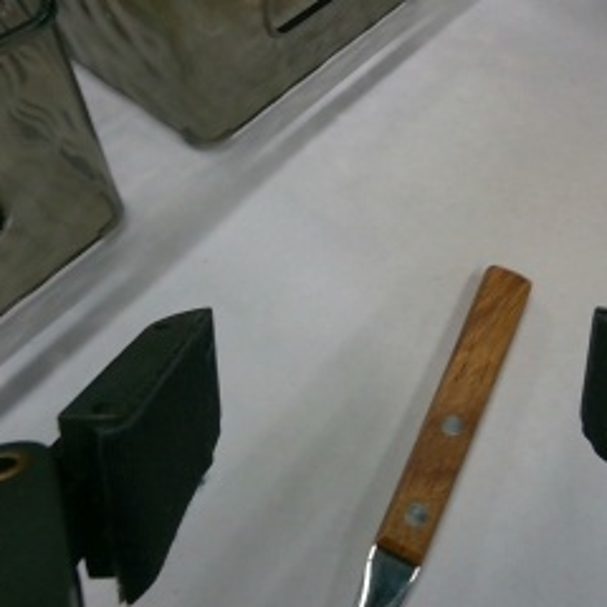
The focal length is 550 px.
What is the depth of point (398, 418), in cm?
16.6
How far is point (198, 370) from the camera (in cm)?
8.6
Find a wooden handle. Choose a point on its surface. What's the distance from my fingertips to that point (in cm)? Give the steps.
Where the fingertips would meet: pixel (403, 340), depth ≈ 11.4 cm
Wooden handle: pixel (456, 410), depth ≈ 15.7 cm
Forward = object depth - fingertip depth = 15.7 - 11.4 = 4.3 cm
Right of the fingertips ≈ 1.9 cm
Down from the fingertips ≈ 2.3 cm
Straight-line distance = sqrt(forward^2 + right^2 + down^2) = sqrt(4.3^2 + 1.9^2 + 2.3^2) = 5.2 cm
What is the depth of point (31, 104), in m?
0.129
